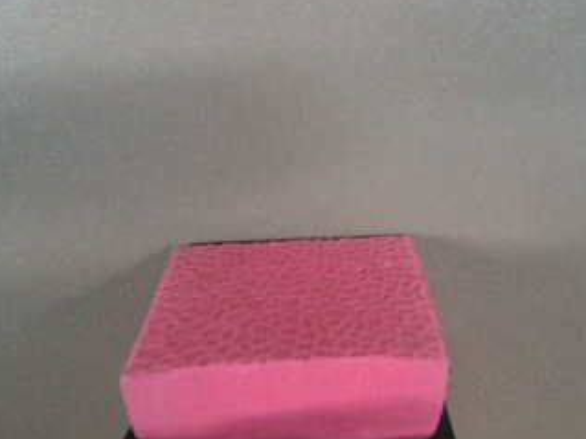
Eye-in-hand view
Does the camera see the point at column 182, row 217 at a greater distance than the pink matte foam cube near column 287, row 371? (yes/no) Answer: yes
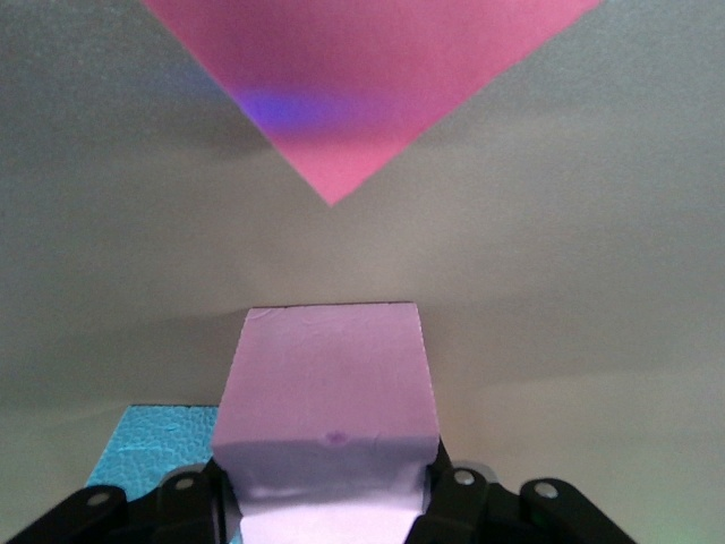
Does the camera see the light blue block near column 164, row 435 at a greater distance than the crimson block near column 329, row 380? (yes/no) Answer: yes
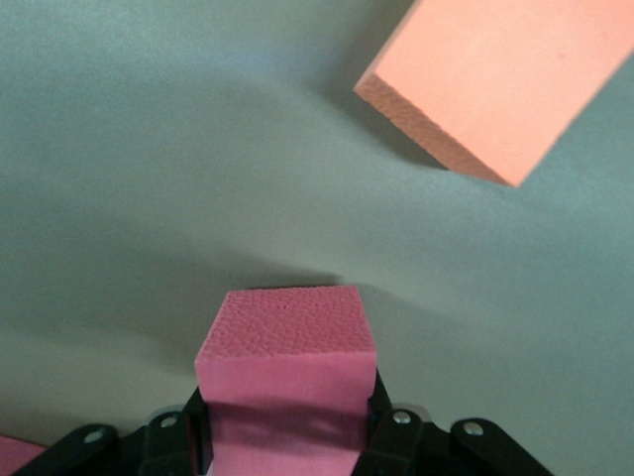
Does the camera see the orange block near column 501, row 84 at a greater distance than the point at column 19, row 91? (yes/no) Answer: no
